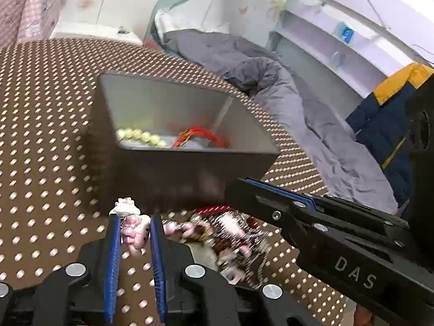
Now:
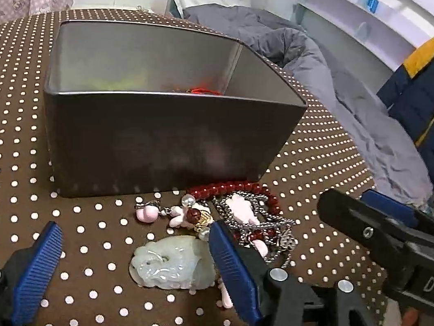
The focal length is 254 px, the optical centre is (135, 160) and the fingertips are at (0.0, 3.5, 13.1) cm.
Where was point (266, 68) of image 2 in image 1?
[250, 118]
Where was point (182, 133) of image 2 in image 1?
[188, 171]
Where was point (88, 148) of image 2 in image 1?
[133, 181]
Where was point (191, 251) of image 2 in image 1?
[199, 255]
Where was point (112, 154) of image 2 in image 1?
[148, 185]
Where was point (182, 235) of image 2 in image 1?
[192, 243]
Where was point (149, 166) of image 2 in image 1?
[166, 192]
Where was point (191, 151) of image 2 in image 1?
[194, 183]
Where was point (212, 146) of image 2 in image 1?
[207, 179]
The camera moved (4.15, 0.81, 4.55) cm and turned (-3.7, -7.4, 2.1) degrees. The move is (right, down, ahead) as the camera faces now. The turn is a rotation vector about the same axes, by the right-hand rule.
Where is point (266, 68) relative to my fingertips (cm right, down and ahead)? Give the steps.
Same point in image 1: (250, 118)
Lens distortion: too large to triangulate
Estimated depth ≈ 15.7 cm
Right of the camera ≈ 9.5 cm
Down from the camera ≈ -6.6 cm
Offset = (right, down, depth) − fingertips = (9.5, -6.6, 15.7) − (0.0, 3.5, 13.1) = (9.5, -10.1, 2.6) cm
Between the fingers? no
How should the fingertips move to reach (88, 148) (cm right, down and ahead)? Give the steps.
Same point in image 1: (133, 181)
Lens distortion: small
Without the rotation = (133, 181) rotated by (3.7, 7.4, -2.1) degrees = (166, 164)
Parallax in x = 166 − 88 = 78 px
Pixels from centre = 166 − 135 = 31 px
Depth = (focal length × move right − pixels from centre × move ahead) ÷ parallax = (254 × 4.15 − 31 × 4.55) ÷ 78 = (1054.1 − 141.05) ÷ 78 = 913.05 ÷ 78 = 11.7 cm
Right of the camera = (x − centre x) × depth ÷ focal length = (88 − 135) × 11.7 ÷ 254 = -2.2 cm
Down from the camera = (y − centre y) × depth ÷ focal length = (148 − 160) × 11.7 ÷ 254 = -0.6 cm
Offset = (right, down, depth) − fingertips = (-2.2, -0.6, 11.7) − (0.0, 3.5, 13.1) = (-2.2, -4.1, -1.4) cm
Between the fingers? no
